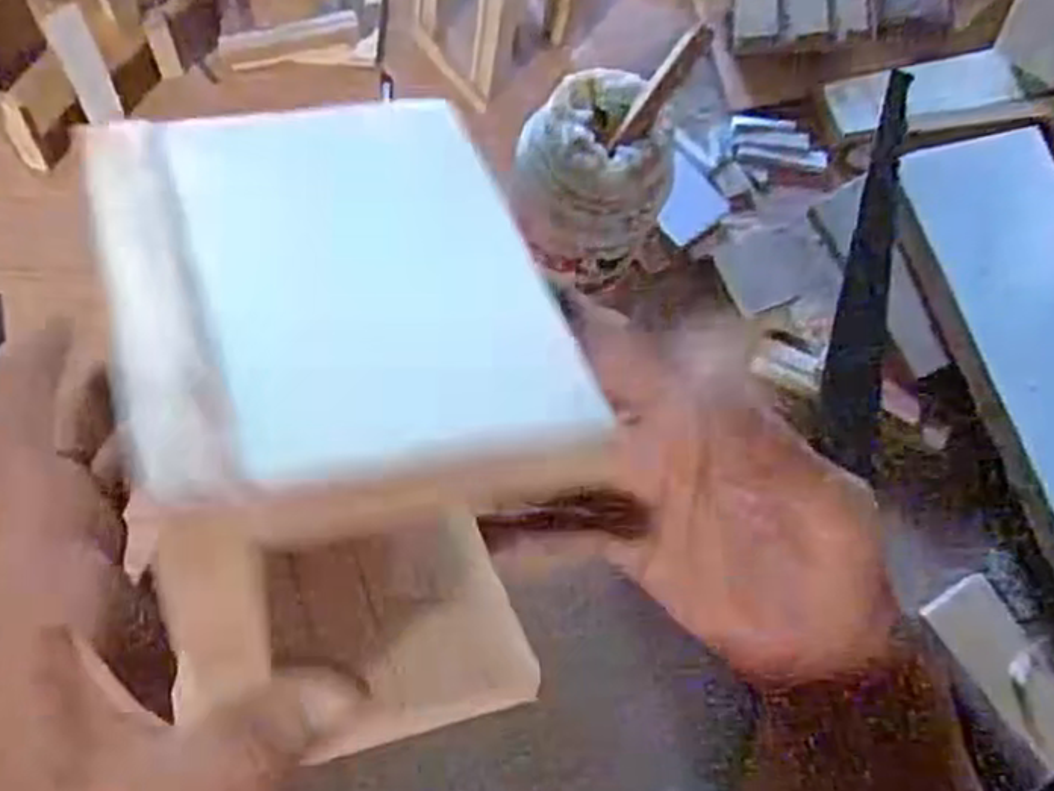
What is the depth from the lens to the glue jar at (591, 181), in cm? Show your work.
Edge pixels: (591, 69), (591, 293)
True span parallel to the image plane ≈ 11.7 cm
Span in the image = 293 - 69 = 224 px
Focal length ≈ 1050 px
Depth = focal length × true span / span in the image = 1050 × 11.7 / 224 = 54.8 cm
